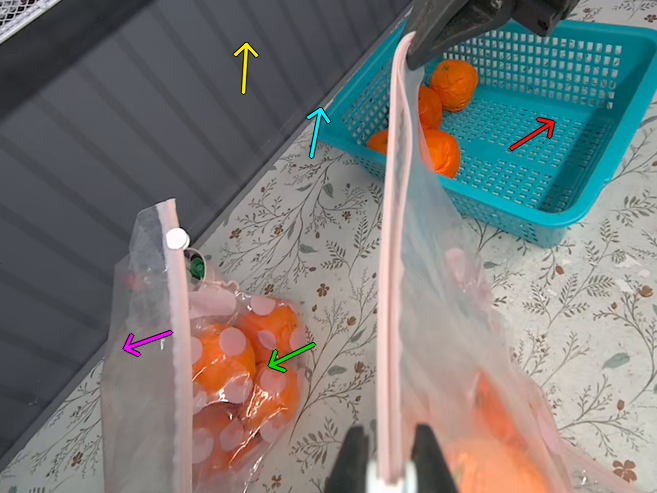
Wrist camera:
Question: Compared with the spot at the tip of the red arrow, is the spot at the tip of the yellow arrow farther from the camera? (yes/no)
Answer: Yes

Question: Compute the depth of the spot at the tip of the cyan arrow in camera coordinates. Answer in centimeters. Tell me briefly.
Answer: Roughly 76.6 cm from the viewpoint.

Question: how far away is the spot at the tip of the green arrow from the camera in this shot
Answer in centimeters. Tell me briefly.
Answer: Looks like 45.8 cm.

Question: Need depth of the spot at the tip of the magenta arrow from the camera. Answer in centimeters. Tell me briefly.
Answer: About 35.8 cm from the camera.

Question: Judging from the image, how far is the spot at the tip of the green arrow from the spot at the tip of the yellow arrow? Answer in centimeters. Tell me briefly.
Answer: approx 45.5 cm

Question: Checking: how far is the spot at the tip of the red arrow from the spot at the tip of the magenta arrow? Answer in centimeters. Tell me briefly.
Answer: Looks like 52.4 cm.

